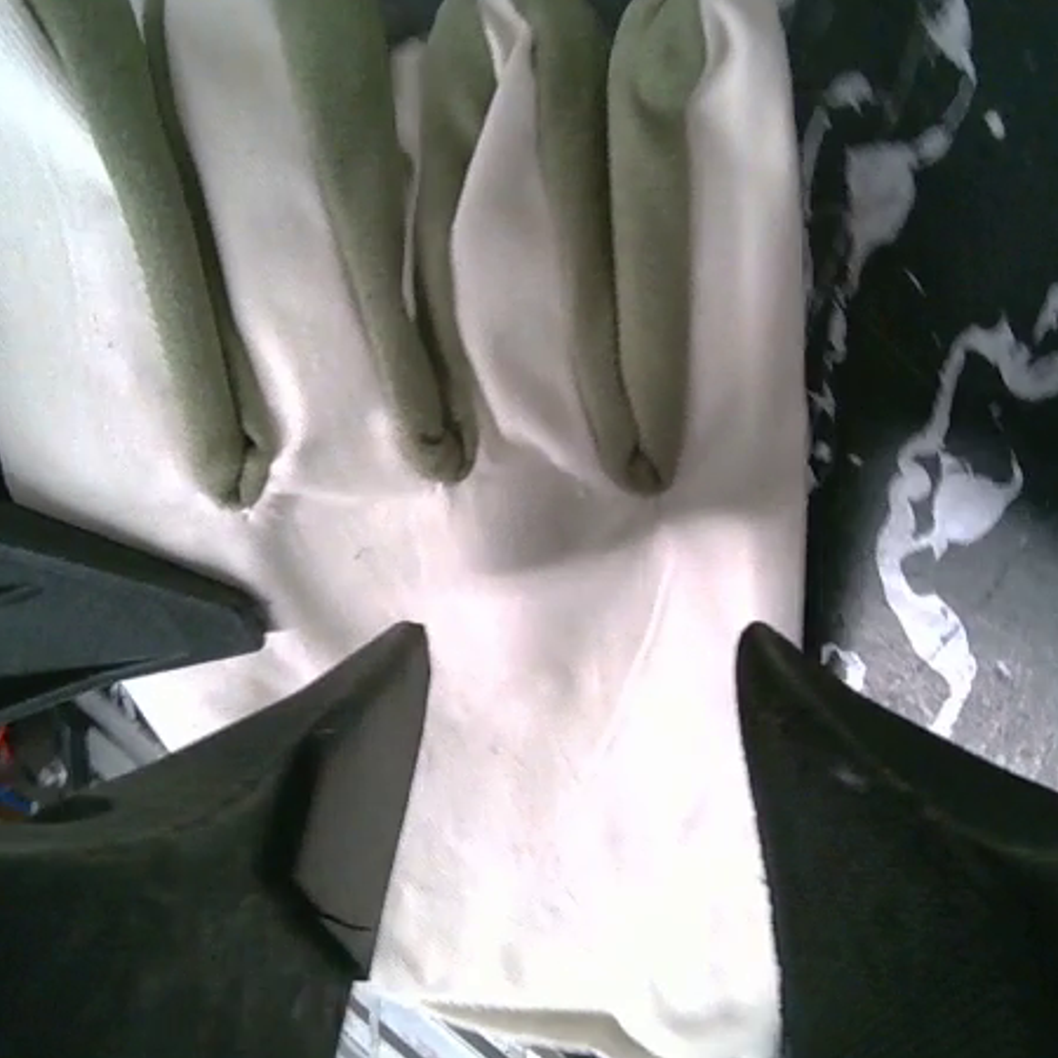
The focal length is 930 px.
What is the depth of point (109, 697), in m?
0.42
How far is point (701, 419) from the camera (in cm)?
16.2
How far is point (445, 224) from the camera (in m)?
0.14
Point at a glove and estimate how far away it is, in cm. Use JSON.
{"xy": [365, 332], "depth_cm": 14.0}
